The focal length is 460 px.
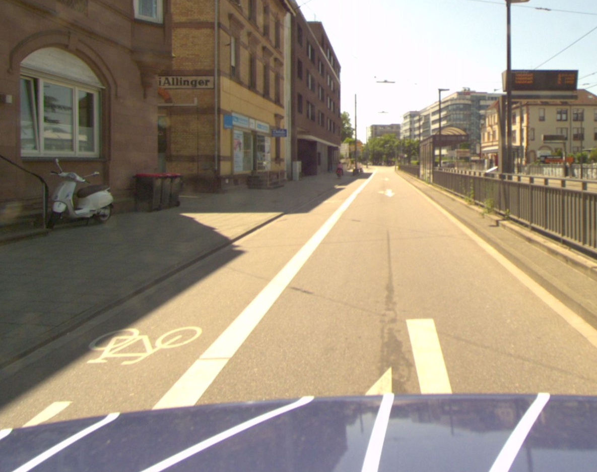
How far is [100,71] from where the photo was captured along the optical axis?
12.3 m

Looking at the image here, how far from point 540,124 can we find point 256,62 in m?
63.2

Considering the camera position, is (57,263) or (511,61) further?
(511,61)

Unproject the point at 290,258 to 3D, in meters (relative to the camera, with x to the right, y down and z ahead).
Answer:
(-0.06, 0.36, 8.35)

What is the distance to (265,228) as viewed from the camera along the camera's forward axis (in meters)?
11.9

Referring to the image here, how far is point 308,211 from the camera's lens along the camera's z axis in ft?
51.2

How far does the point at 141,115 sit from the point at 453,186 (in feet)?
34.2

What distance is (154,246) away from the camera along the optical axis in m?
9.48

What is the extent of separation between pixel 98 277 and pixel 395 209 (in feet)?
32.1

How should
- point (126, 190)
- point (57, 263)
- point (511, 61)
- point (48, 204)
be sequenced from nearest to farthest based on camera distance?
1. point (57, 263)
2. point (511, 61)
3. point (48, 204)
4. point (126, 190)

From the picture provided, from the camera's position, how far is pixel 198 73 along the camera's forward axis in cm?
2062

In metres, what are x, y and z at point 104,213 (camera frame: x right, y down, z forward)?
(-4.15, -0.58, 11.27)

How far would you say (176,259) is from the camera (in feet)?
27.6

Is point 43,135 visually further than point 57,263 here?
Yes

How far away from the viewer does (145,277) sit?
7.21m

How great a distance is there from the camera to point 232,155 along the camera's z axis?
2241 cm

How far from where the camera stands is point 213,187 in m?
21.2

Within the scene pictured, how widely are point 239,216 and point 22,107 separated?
18.5ft

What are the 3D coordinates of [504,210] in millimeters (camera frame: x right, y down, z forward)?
(4293, -502, 8950)

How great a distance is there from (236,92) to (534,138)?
66.0 meters

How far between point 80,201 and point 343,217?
21.0 feet

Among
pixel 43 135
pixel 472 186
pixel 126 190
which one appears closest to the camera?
pixel 43 135

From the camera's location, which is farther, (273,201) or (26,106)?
(273,201)
